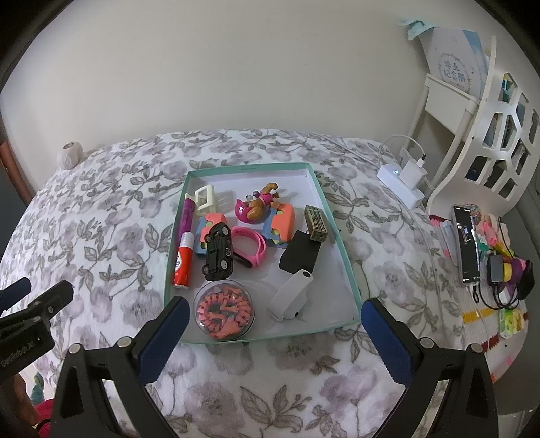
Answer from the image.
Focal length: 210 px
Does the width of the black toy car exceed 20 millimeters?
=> Yes
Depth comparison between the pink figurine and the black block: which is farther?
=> The pink figurine
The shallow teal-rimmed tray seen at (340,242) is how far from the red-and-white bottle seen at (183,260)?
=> 210 millimeters
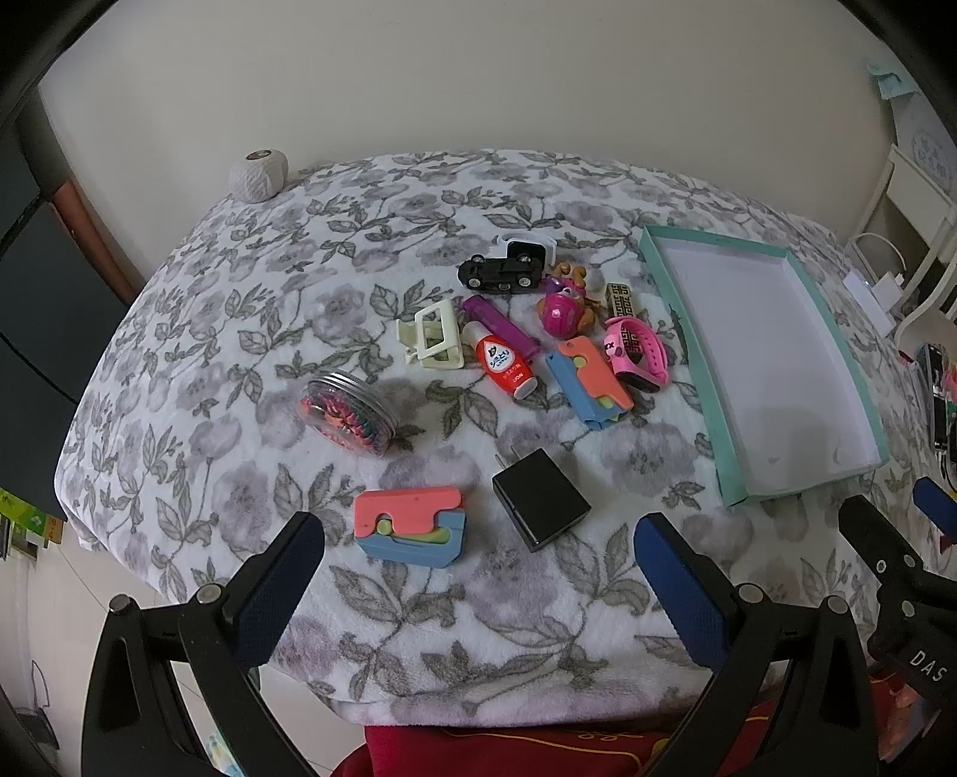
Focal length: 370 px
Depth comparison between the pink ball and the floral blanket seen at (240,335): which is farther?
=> The floral blanket
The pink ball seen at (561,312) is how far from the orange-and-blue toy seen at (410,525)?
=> 188 millimeters
